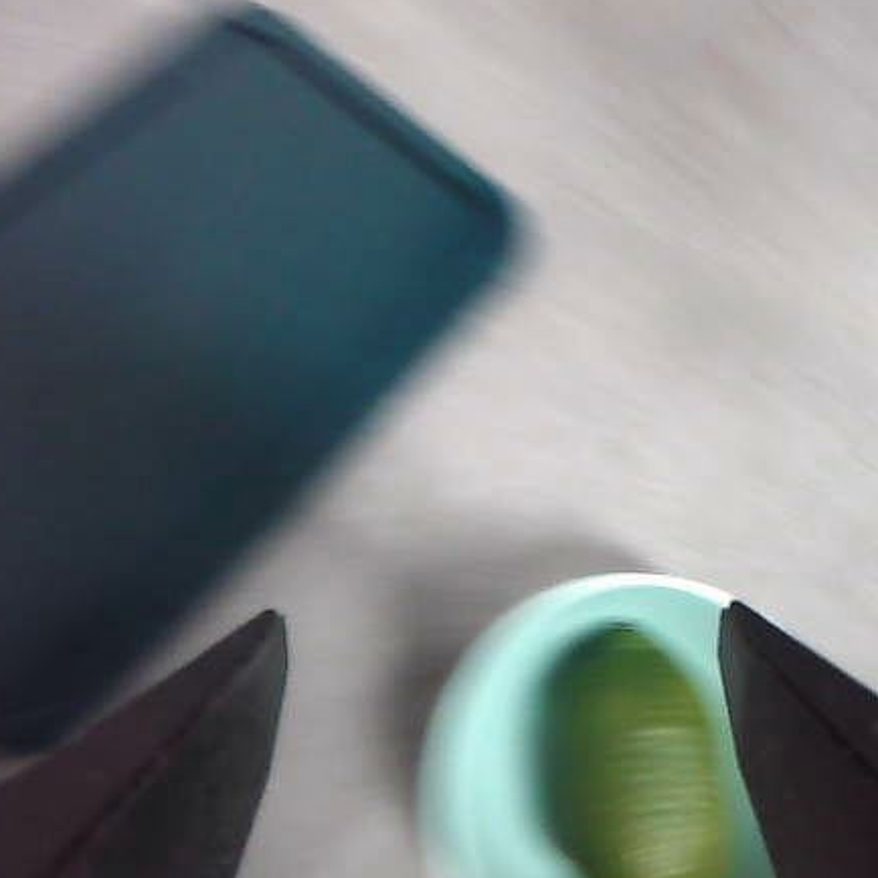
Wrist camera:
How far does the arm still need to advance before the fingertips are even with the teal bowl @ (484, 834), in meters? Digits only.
0.122
